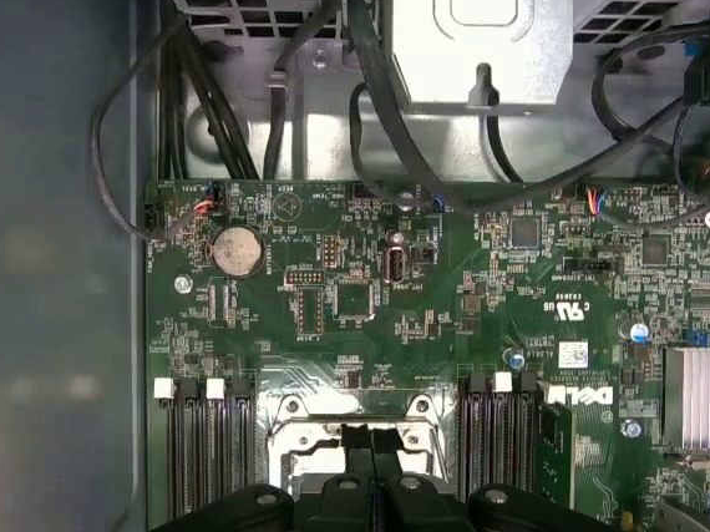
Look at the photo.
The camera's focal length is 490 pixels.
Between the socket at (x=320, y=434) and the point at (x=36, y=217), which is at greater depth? The socket at (x=320, y=434) is the farther one.
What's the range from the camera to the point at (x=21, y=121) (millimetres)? Approximately 130 mm.
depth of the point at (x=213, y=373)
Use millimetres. That's 213 mm.
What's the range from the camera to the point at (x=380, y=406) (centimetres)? Estimated at 21.7 cm.
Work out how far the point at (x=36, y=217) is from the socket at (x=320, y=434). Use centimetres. Straight line: 13.6 cm.
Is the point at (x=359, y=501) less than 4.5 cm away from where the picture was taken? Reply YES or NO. NO.
